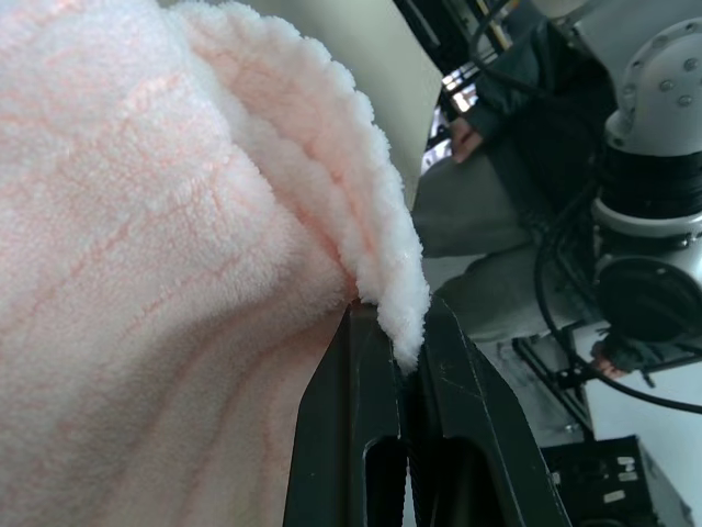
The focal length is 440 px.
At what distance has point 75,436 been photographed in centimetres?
7.1

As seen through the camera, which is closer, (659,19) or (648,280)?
(659,19)

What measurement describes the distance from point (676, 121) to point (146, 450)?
24.5cm

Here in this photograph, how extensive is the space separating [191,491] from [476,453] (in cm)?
5.8

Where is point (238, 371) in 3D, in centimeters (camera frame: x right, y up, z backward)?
(-2.4, -2.2, -9.0)

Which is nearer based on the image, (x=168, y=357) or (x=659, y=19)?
(x=168, y=357)

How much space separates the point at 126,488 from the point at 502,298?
0.884m

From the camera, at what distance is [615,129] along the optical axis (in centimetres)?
22.3

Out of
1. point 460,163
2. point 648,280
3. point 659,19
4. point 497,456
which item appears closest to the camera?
point 497,456

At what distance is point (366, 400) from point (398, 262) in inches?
0.98

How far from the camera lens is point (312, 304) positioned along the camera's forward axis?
0.301ft

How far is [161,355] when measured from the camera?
0.080 metres

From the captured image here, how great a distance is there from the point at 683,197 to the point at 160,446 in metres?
0.254

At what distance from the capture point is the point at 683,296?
0.238 meters

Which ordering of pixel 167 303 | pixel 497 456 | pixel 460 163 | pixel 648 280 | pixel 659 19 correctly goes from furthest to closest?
pixel 460 163 → pixel 648 280 → pixel 659 19 → pixel 167 303 → pixel 497 456

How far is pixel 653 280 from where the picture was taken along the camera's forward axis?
9.56 inches

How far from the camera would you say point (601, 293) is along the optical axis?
0.272 m

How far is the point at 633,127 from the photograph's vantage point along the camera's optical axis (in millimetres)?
212

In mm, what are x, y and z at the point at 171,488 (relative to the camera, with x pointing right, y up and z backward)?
(-35, -42, -82)

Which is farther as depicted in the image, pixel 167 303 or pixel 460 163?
pixel 460 163

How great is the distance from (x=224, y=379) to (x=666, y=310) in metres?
0.263

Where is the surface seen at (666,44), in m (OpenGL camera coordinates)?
(0.137, 0.097, -0.186)

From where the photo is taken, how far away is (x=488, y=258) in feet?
2.983
